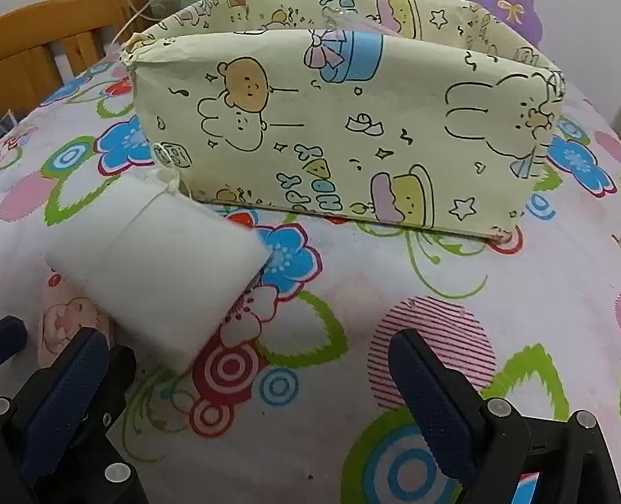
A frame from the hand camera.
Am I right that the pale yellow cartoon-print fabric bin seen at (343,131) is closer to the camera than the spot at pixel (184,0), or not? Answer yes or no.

yes

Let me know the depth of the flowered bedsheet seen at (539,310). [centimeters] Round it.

15cm

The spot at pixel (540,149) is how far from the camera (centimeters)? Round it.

13cm

